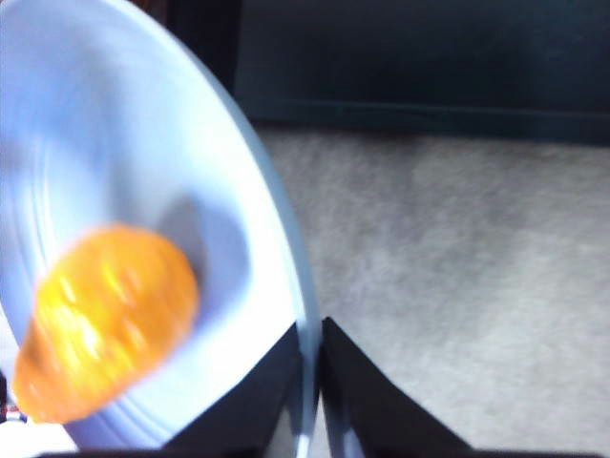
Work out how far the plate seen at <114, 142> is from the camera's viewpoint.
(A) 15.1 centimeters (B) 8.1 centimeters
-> (A)
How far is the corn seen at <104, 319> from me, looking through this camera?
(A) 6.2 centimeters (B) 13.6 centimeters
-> (B)
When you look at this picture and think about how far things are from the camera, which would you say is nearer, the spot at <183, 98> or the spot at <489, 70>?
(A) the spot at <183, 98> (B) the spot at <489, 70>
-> (A)
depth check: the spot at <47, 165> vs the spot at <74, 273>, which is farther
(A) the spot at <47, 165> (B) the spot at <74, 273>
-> (A)
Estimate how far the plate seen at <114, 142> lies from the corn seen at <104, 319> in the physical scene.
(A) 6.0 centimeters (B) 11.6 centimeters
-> (A)
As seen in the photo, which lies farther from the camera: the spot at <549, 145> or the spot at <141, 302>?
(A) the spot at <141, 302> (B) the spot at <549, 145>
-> (B)
